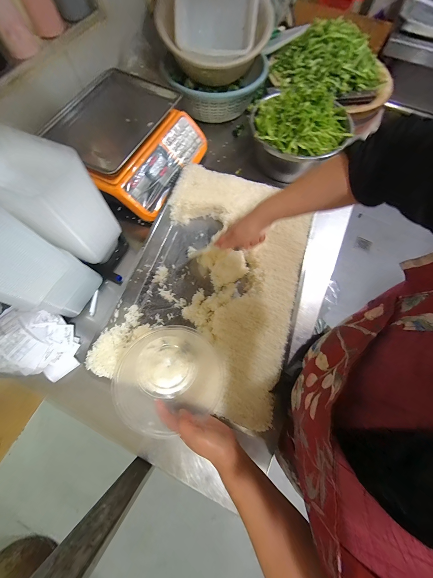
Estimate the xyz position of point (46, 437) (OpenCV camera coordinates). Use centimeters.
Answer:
(-89.6, 78.2, 115.4)

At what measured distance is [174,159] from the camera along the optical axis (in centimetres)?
61.8

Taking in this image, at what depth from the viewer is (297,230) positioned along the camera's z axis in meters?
0.55

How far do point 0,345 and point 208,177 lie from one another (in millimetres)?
600

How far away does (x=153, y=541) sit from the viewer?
1.28 metres

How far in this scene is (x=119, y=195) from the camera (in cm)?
54.9

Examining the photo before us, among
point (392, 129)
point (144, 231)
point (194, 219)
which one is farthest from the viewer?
point (144, 231)

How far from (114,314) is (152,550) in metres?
1.66

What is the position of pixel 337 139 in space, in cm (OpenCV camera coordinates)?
(32.6, -40.2, 59.0)

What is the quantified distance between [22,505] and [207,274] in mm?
1522

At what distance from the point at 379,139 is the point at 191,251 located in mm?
417

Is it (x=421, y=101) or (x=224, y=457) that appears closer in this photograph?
(x=224, y=457)

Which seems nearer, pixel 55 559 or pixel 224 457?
pixel 55 559

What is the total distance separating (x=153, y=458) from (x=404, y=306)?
0.48 m

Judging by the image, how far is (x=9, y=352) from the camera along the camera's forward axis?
1.349 feet

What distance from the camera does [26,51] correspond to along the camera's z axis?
1.547 feet

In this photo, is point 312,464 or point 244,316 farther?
point 244,316

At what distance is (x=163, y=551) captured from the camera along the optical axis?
1277 millimetres

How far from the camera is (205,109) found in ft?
2.28

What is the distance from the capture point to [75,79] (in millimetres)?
576

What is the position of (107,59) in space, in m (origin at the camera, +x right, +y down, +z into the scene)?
(-0.311, -0.654, 0.623)

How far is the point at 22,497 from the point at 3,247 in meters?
1.48

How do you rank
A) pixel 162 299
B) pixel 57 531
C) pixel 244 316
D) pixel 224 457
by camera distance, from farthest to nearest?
1. pixel 57 531
2. pixel 162 299
3. pixel 244 316
4. pixel 224 457
